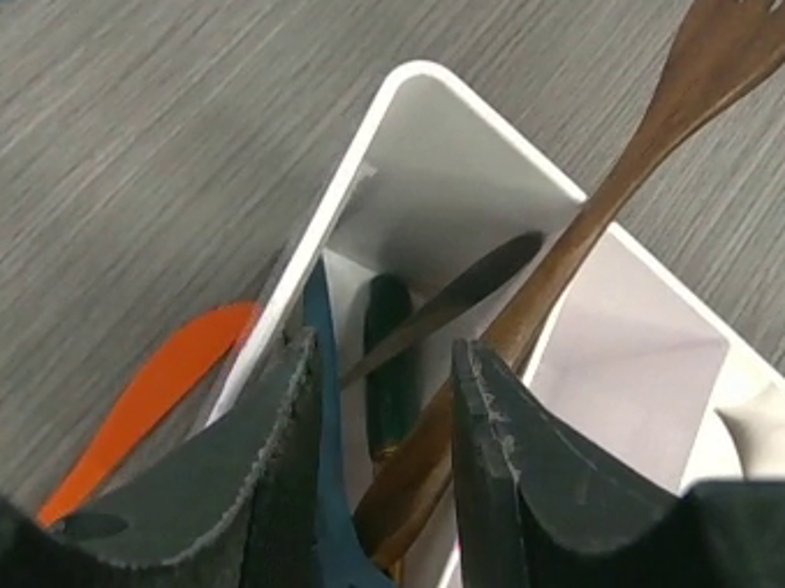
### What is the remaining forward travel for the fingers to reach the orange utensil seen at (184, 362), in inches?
About 2.3 inches along the axis.

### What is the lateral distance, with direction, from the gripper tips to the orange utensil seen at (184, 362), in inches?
2.4 inches to the left.

